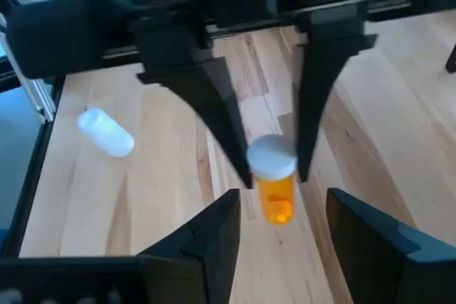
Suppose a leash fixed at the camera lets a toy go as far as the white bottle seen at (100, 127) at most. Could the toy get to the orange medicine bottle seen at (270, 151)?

Yes.

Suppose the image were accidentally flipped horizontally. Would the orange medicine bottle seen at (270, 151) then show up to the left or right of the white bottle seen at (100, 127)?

Left.

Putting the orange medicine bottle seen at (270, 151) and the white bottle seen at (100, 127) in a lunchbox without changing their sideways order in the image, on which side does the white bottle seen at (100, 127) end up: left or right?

Left.

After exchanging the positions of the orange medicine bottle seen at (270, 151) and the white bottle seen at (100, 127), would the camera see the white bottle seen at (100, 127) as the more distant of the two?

No.

